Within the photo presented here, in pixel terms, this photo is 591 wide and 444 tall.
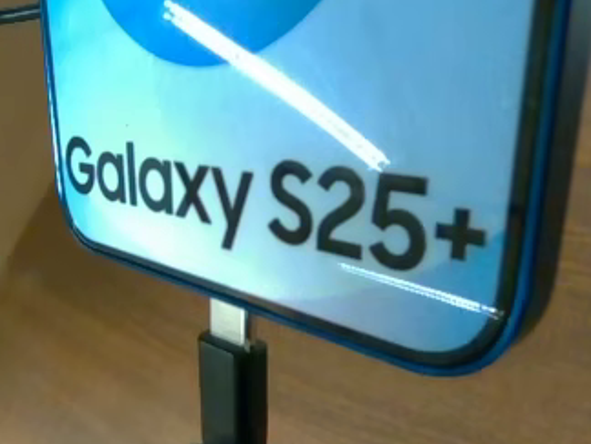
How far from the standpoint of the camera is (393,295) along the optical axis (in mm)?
63

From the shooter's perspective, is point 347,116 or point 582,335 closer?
point 347,116

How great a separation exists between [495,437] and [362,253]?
0.397m

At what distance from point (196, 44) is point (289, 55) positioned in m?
0.014

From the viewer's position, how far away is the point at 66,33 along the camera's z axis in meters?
0.086

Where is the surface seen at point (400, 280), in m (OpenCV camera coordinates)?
(0.011, 0.006, 0.062)

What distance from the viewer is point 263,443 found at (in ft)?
0.287

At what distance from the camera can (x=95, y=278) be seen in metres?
0.718

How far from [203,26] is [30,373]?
723 millimetres

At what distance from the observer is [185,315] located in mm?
612

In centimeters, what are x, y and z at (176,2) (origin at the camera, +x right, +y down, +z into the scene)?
(-1.5, -2.6, 7.3)

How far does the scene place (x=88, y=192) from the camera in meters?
0.090

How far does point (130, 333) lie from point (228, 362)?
1.935ft

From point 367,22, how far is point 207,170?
27 mm

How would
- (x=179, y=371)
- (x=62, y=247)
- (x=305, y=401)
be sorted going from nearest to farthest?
(x=305, y=401) < (x=179, y=371) < (x=62, y=247)

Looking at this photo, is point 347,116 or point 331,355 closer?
point 347,116

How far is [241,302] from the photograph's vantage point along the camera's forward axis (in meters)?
0.076

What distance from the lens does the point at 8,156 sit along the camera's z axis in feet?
2.725

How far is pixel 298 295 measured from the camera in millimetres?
70

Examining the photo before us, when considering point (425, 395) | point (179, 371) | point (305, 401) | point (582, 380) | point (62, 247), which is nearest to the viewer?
point (582, 380)

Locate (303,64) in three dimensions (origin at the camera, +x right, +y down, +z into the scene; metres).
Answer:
(0.001, -0.016, 0.064)

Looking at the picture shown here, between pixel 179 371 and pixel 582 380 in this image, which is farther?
pixel 179 371
